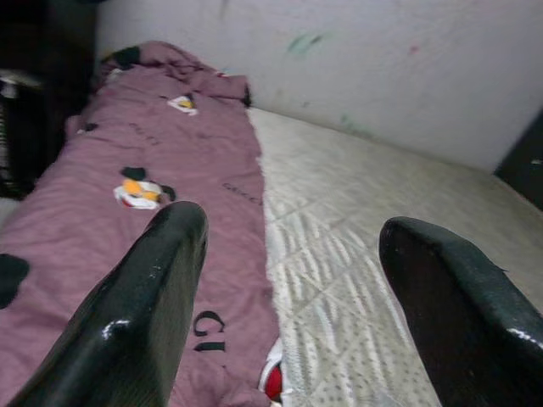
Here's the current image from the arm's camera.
Operator: How much farther than pixel column 42, row 29 is pixel column 338, row 171 from the camera?
A) 59.2 centimeters B) 27.0 centimeters C) 12.3 centimeters
Robot: B)
Operator: In this picture, how far from the camera is pixel column 306, row 251?
A) 15.3 centimeters B) 71.4 centimeters C) 33.0 centimeters
Robot: B)
Operator: For this image, determine the depth of pixel column 19, row 169.
A) 22.7 centimeters B) 61.6 centimeters C) 37.4 centimeters D) 101.5 centimeters
Robot: D)
Operator: Which is further off, pixel column 202, row 21 or pixel column 18, row 34?
A) pixel column 202, row 21 B) pixel column 18, row 34
Robot: A)
Operator: Where along the depth axis is pixel column 250, row 110, counting from the camera?
A) 131.1 centimeters B) 67.2 centimeters C) 34.4 centimeters
Robot: A)
Operator: Give an estimate of the distance between pixel column 338, row 171 and pixel column 202, row 21.
A) 70.2 centimeters B) 33.7 centimeters C) 7.7 centimeters D) 16.1 centimeters
Robot: A)
